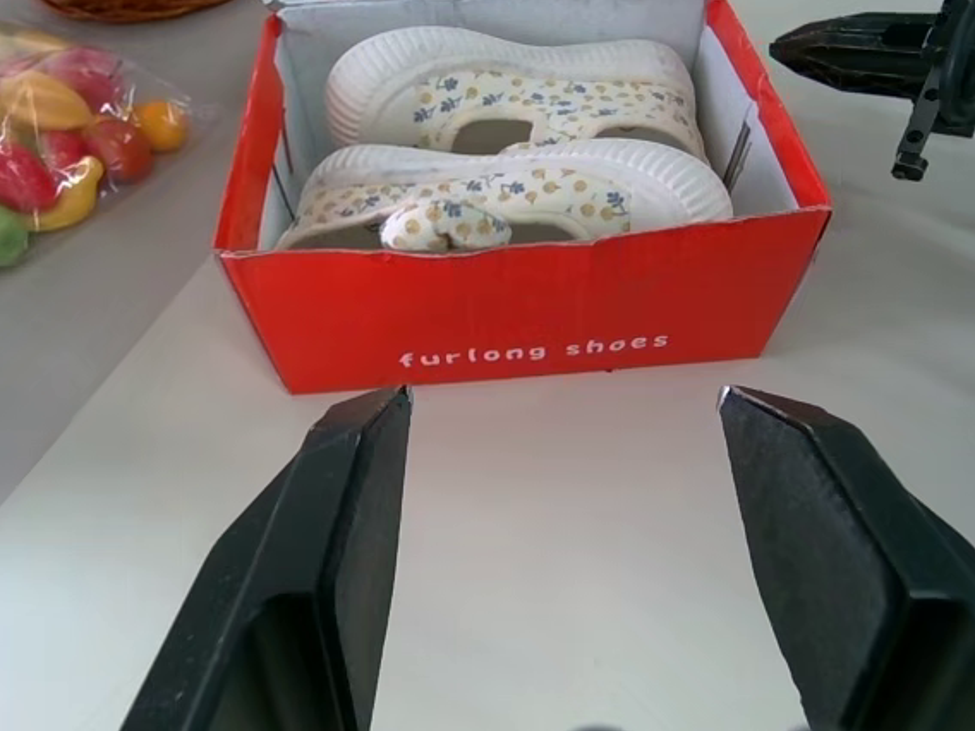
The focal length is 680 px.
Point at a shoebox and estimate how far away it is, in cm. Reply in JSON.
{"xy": [345, 321], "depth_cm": 23.3}
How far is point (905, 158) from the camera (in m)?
0.274
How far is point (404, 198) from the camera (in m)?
0.252
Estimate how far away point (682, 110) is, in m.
0.288
